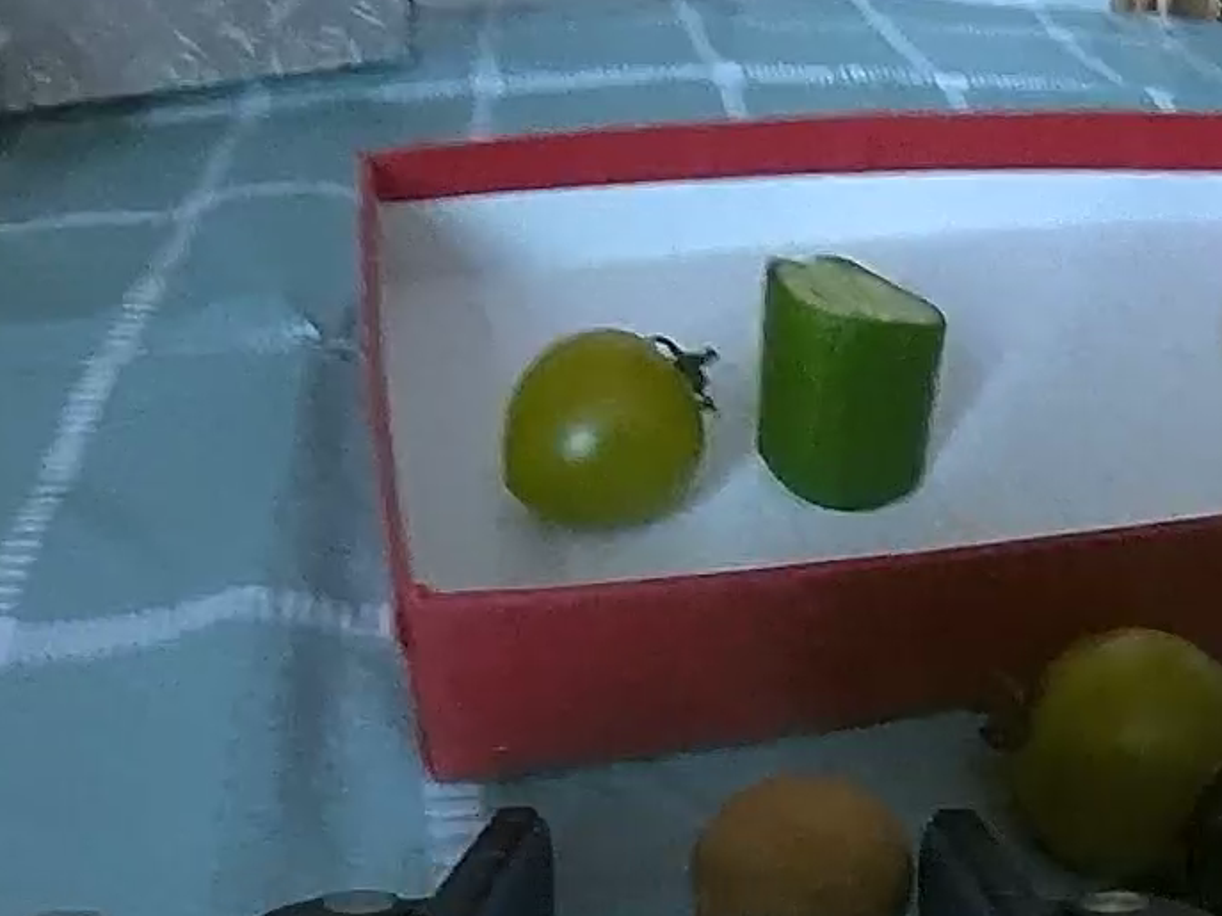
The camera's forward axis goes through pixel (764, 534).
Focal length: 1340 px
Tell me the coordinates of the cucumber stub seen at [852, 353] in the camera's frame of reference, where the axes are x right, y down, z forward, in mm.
(20, -30, 231)
